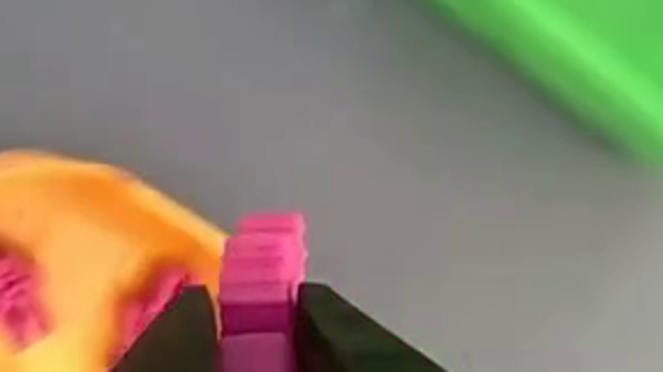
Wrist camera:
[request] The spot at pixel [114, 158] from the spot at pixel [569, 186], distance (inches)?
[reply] 5.4 inches
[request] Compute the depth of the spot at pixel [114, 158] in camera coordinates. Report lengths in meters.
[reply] 0.171 meters
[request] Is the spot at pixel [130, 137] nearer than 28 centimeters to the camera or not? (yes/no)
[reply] yes
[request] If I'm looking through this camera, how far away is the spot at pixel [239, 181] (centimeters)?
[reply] 18.7 centimeters
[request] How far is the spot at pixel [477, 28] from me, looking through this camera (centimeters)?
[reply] 20.0 centimeters
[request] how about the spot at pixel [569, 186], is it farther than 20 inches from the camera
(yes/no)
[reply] no
